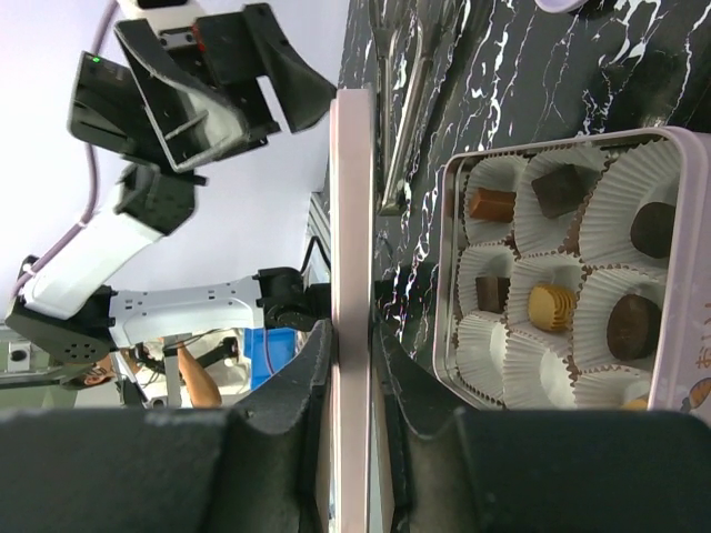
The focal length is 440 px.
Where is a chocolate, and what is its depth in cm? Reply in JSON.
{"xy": [636, 317], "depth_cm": 23.0}
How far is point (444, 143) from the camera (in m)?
0.436
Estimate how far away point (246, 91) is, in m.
0.346
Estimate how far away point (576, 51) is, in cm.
28.4
